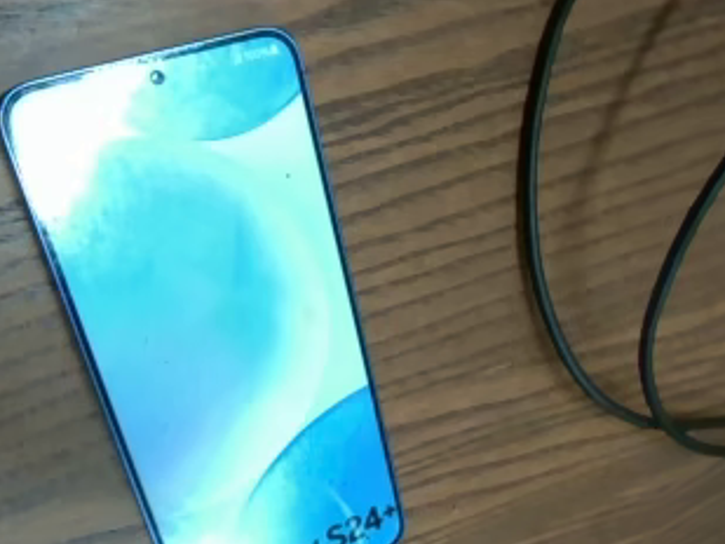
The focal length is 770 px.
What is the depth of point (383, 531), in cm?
24.2
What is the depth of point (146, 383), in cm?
19.7
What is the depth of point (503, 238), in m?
0.248
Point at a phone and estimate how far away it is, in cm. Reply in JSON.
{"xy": [165, 151], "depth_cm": 18.4}
